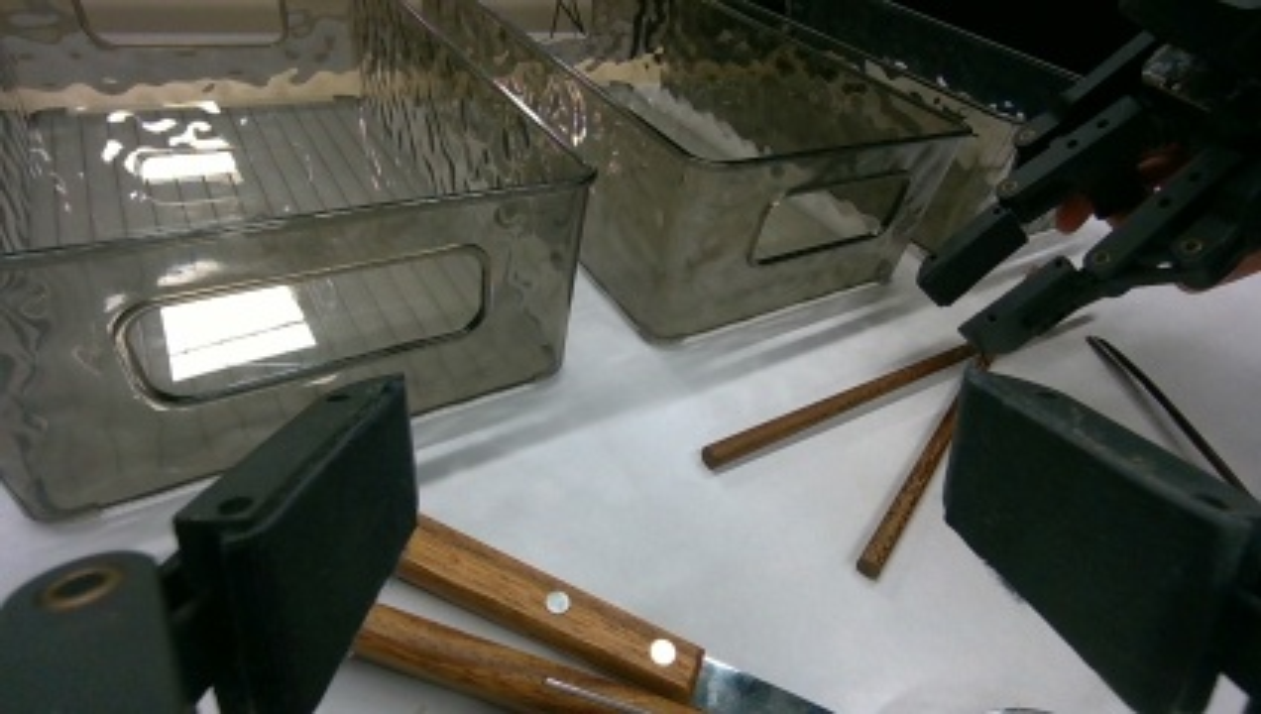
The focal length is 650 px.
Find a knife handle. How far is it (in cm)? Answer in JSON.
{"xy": [453, 566], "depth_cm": 15.8}
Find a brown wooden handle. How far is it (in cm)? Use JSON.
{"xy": [762, 435], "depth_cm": 21.7}
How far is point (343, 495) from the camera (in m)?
0.072
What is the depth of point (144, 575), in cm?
5.7
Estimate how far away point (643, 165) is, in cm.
22.1
